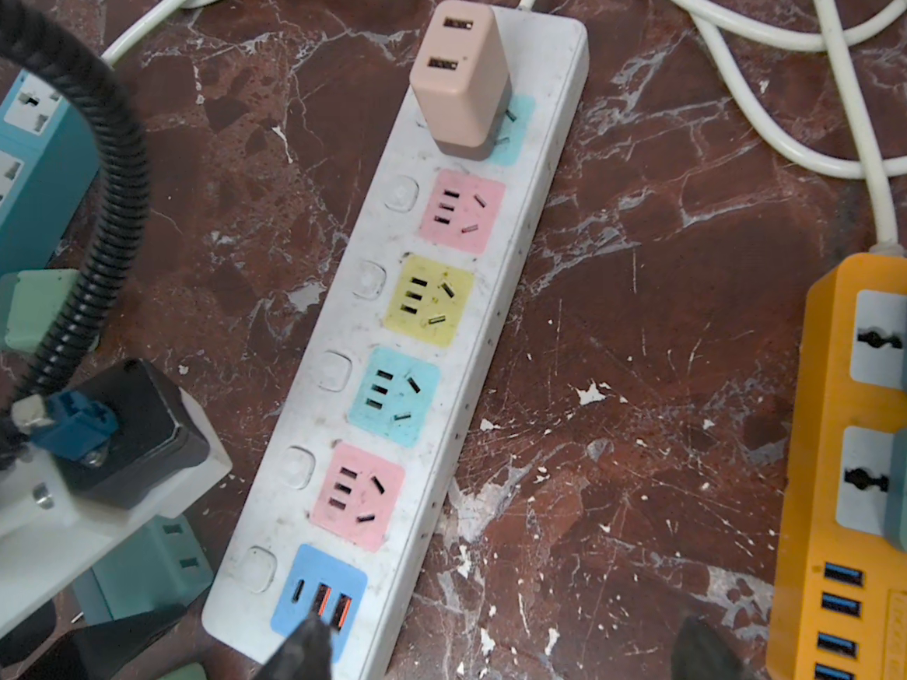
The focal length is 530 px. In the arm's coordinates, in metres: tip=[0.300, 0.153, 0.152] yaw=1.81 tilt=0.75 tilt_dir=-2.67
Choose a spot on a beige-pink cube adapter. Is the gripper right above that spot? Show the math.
Beige-pink cube adapter: at (459, 79)
Going straight down, the gripper lands at: (557, 553)
Gap right in the image ≈ -0.025 m
Gap up in the image ≈ 0.169 m
Image right, in the arm's axes = (cos(yaw), sin(yaw)) = (cos(1.81), sin(1.81)) = (-0.237, 0.972)
Image up, in the arm's axes = (-sin(yaw), cos(yaw)) = (-0.972, -0.237)
Move = gap right · image right + gap up · image up = -0.025 · (-0.237, 0.972) + 0.169 · (-0.972, -0.237) = (-0.158, -0.064) m
Target = tip + move = (0.300, 0.153) + (-0.158, -0.064) = (0.142, 0.089) m
Length of the move = √((-0.158)² + (-0.064)²) = 0.170 m
Lined up (within 0.02 m)? 0.170 ≥ 0.02, so no
